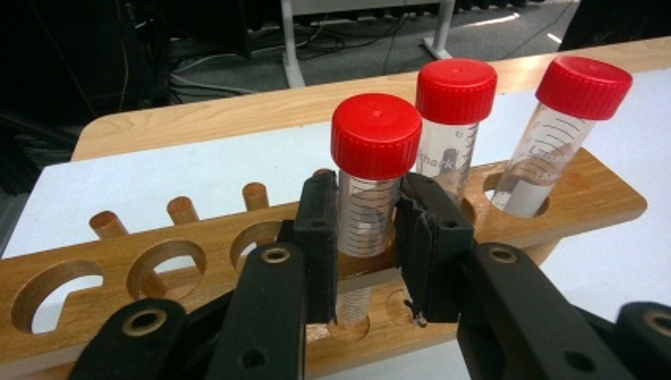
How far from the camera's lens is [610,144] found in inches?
10.98

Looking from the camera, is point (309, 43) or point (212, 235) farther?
point (309, 43)

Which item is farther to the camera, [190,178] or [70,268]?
[190,178]

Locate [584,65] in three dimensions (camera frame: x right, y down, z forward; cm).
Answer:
(7.0, -3.5, 9.5)

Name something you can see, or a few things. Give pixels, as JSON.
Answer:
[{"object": "red-capped clear plastic tube", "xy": [372, 186]}]

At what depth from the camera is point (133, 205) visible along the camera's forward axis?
0.766 feet

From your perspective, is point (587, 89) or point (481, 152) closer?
point (587, 89)

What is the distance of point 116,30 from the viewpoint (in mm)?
1049

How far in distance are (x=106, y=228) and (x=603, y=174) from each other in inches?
7.58

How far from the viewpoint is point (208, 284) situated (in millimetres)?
94

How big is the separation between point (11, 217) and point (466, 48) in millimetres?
1995

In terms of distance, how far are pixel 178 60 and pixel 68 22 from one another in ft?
2.47

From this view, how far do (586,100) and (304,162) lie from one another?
7.68 inches

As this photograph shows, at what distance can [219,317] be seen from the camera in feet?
0.22

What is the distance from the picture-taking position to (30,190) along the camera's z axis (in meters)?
1.09

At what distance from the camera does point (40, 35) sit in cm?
95.1

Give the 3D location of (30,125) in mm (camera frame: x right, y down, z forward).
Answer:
(-897, -191, 1004)

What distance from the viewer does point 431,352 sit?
0.552ft
